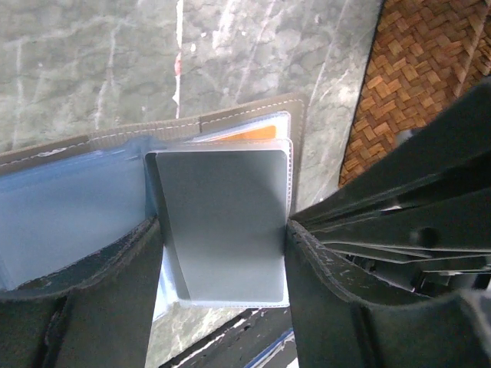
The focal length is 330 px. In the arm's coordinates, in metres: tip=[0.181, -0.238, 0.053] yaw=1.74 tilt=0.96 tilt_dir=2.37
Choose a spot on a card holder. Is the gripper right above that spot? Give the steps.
Card holder: pixel (33, 218)
Where the gripper would land: (225, 224)
Offset right in the picture ≈ -0.062 m
Offset up in the picture ≈ 0.012 m
Picture right, in the arm's axes = (cos(yaw), sin(yaw)) = (cos(1.74), sin(1.74)) = (-0.168, 0.986)
Picture up, in the arm's axes = (-sin(yaw), cos(yaw)) = (-0.986, -0.168)
Move = offset right × picture right + offset up × picture up = -0.062 × (-0.168, 0.986) + 0.012 × (-0.986, -0.168) = (-0.001, -0.063) m
Goal = tip + move = (0.181, -0.238) + (-0.001, -0.063) = (0.180, -0.301) m
Length of the move = √((-0.001)² + (-0.063)²) = 0.063 m
Lined up (within 0.02 m)? 0.063 ≥ 0.02, so no
